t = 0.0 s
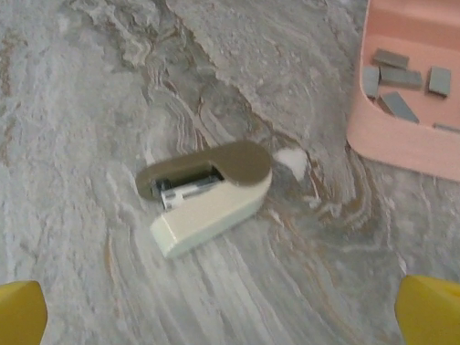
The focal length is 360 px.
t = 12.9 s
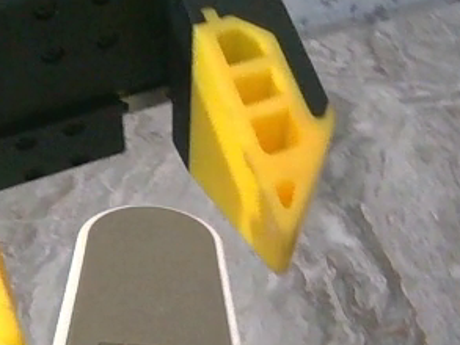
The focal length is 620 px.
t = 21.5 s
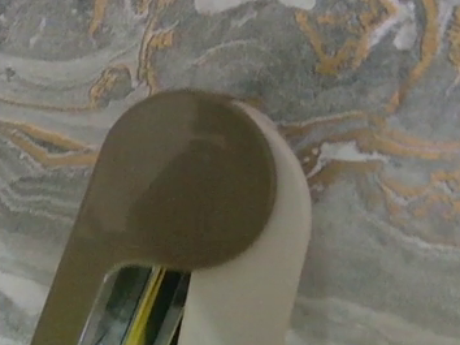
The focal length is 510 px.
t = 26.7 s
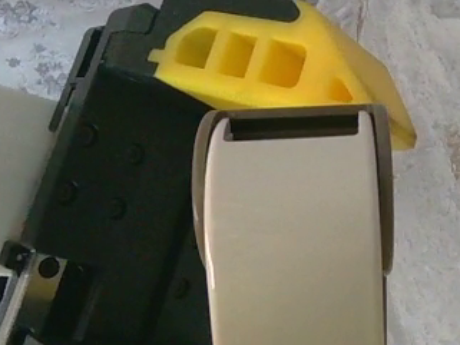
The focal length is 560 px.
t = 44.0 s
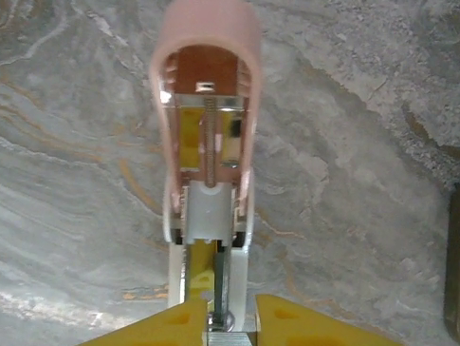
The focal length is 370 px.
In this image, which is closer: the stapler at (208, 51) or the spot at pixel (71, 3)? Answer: the stapler at (208, 51)
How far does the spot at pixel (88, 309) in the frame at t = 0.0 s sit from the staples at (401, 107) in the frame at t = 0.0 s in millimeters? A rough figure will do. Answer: 210 millimetres
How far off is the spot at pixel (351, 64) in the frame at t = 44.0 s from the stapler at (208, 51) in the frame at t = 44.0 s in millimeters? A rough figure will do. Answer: 80 millimetres
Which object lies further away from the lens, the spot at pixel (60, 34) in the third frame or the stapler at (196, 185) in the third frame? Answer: the spot at pixel (60, 34) in the third frame
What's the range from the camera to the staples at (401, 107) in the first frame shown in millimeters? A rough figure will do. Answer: 225 millimetres
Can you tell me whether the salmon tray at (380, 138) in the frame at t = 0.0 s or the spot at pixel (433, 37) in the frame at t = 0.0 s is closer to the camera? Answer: the salmon tray at (380, 138) in the frame at t = 0.0 s
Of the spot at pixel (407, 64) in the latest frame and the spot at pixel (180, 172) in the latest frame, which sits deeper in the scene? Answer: the spot at pixel (407, 64) in the latest frame
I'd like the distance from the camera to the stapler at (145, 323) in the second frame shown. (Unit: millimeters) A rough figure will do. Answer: 88 millimetres
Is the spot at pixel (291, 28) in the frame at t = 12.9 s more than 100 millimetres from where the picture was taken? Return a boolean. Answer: true
